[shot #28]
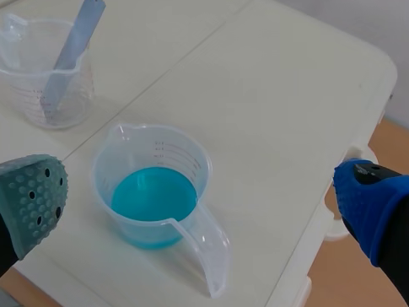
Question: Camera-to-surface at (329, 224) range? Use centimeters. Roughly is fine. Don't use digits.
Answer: Thirty-five centimetres.

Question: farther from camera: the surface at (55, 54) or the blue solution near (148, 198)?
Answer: The surface at (55, 54).

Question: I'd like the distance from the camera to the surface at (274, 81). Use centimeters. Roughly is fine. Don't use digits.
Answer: Forty-seven centimetres.

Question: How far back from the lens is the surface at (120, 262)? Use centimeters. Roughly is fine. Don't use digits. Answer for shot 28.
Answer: Thirty-one centimetres.

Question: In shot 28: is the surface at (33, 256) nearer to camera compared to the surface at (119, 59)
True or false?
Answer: True.

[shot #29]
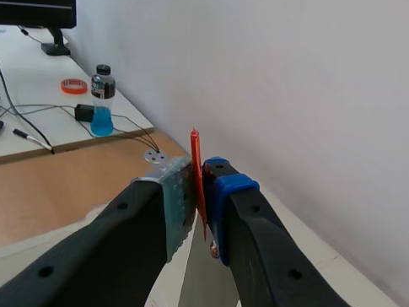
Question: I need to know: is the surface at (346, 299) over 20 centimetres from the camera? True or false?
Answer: True.

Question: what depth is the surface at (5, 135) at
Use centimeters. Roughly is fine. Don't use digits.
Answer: One hundred centimetres.

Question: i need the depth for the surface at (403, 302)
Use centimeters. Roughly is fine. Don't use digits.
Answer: Sixty-four centimetres.

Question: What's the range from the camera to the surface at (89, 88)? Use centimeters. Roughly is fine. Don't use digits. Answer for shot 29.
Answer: One hundred thirty-three centimetres.

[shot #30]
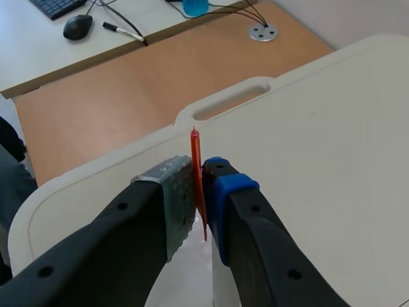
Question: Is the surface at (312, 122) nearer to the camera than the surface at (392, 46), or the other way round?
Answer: The surface at (312, 122).

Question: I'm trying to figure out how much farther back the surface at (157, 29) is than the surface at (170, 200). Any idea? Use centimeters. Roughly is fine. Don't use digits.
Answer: Seventy-five centimetres.

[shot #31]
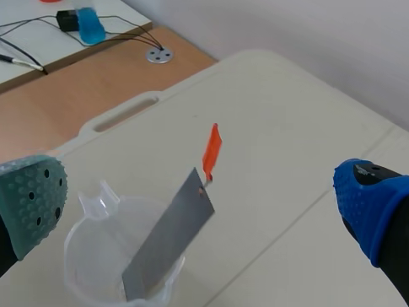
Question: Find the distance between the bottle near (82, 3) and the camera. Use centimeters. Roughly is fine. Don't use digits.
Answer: Eighty-nine centimetres.

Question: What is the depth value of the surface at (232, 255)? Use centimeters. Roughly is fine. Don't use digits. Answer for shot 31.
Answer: Thirty-four centimetres.

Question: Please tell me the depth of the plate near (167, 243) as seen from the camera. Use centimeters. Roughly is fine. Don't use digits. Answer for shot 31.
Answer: Twenty-six centimetres.

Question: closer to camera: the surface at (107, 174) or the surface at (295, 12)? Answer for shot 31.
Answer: The surface at (107, 174).

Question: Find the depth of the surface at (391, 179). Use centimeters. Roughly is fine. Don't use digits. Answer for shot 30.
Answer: Thirty-one centimetres.

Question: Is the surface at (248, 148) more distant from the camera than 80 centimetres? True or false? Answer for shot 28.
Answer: False.

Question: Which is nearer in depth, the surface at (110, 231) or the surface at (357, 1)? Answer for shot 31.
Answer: The surface at (110, 231).

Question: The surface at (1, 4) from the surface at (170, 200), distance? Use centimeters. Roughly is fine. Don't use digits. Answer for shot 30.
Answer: One hundred seventeen centimetres.

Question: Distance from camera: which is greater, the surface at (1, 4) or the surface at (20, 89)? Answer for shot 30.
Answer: The surface at (1, 4).

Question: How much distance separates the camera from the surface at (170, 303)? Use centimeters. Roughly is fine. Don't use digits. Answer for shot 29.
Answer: Forty-five centimetres.

